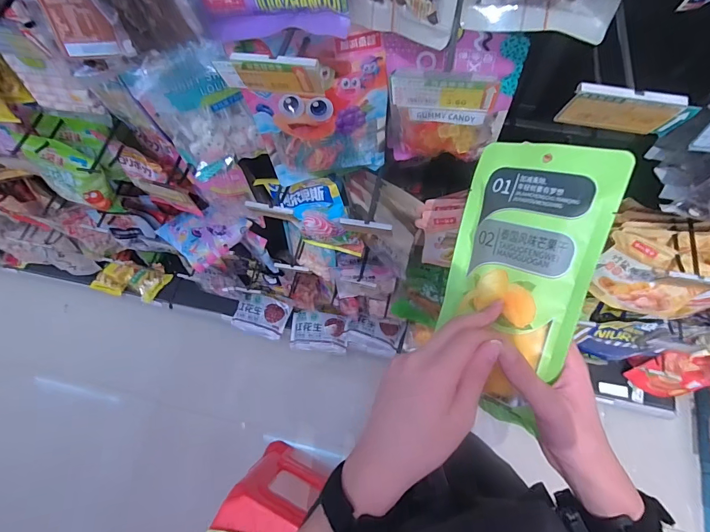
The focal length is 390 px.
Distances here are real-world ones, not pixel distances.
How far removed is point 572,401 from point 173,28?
457 millimetres

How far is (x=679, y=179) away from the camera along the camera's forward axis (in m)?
0.52

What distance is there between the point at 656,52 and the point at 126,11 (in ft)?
2.01

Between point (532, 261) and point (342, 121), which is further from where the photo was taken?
point (342, 121)

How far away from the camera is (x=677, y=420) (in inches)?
52.41

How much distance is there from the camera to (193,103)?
505 mm

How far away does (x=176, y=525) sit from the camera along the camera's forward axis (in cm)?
173.0

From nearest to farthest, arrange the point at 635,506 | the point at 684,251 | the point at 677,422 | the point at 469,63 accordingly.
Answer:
the point at 635,506
the point at 469,63
the point at 684,251
the point at 677,422

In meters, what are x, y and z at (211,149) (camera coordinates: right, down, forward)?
(-0.210, -0.171, 0.566)

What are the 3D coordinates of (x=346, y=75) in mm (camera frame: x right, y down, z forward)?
(-9, -217, 439)

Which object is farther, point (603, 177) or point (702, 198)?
point (702, 198)

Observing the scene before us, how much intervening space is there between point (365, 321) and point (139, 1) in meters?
1.15

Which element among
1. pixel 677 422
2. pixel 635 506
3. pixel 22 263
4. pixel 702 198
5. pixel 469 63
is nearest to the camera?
pixel 635 506

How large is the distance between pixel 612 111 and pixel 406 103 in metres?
0.17

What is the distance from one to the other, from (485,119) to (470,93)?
0.559ft

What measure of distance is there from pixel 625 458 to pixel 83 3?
1.71 meters

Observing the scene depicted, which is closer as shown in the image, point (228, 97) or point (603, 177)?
point (603, 177)

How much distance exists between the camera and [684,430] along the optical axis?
1348 millimetres

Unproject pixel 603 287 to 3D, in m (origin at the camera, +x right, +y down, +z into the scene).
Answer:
(0.440, 0.039, 0.686)

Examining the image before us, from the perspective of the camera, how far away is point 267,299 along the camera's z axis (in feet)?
4.68

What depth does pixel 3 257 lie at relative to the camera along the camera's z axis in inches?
59.32

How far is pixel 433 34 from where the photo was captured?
359mm

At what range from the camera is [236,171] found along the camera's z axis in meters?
0.73
